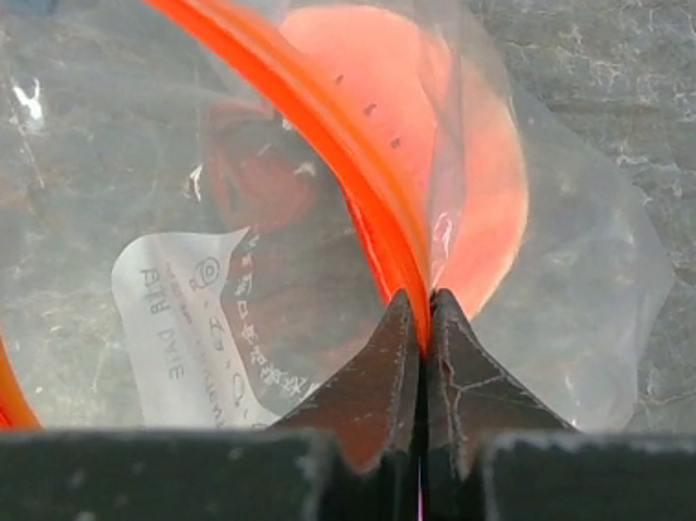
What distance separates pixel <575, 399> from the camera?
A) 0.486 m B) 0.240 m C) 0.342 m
C) 0.342 m
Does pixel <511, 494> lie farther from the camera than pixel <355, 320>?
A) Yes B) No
B) No
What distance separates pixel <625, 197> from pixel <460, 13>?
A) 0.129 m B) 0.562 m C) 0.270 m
A) 0.129 m
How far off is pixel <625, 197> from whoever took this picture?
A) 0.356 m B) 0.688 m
A) 0.356 m
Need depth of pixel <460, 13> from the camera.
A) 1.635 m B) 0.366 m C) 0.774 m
B) 0.366 m
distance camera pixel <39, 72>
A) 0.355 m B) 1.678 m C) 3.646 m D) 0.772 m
A) 0.355 m
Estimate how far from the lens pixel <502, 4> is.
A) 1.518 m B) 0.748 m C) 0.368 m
C) 0.368 m
